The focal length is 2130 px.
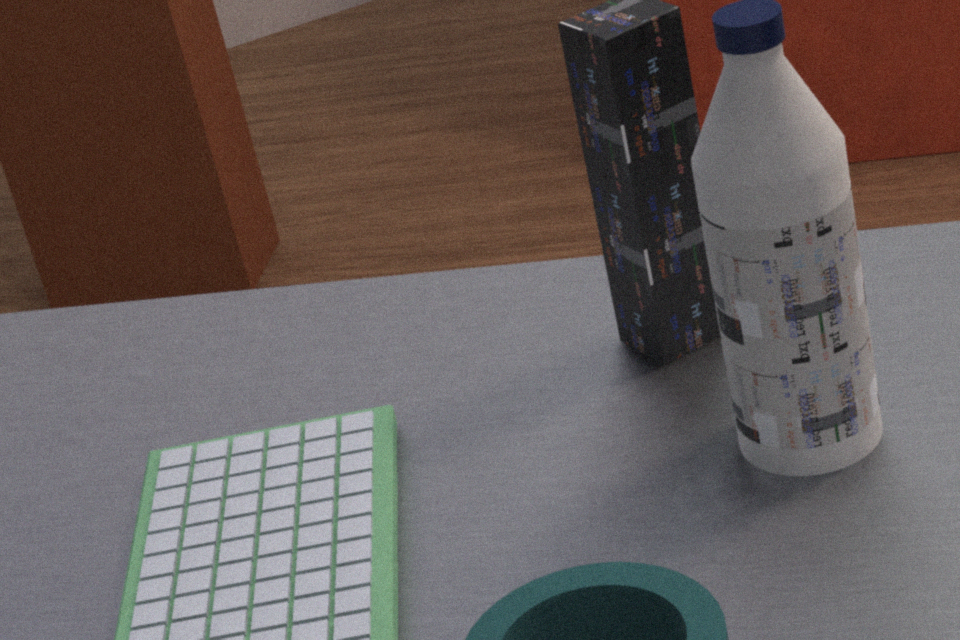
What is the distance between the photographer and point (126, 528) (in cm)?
107.3

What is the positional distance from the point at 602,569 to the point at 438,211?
214.7 cm

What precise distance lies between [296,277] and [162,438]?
178.2 centimetres

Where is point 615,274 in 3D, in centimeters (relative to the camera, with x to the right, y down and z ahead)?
(7.0, -2.4, 110.6)

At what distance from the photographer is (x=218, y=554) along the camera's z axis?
1.010m

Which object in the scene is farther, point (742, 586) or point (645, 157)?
point (645, 157)

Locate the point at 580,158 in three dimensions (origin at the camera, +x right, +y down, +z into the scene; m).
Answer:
(0.144, -0.232, 3.066)

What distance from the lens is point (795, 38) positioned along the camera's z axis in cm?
279.7

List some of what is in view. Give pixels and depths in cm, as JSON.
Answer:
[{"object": "bottle", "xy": [784, 257], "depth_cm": 93.6}]

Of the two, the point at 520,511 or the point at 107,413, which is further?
the point at 107,413

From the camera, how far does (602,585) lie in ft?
2.858

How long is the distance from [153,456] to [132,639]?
0.160 m

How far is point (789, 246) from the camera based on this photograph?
0.934m

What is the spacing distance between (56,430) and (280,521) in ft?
0.694

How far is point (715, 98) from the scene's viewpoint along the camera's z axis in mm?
934

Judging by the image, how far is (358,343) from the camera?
119.1 cm

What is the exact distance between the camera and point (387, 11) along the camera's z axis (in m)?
3.749

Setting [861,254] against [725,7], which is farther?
[861,254]
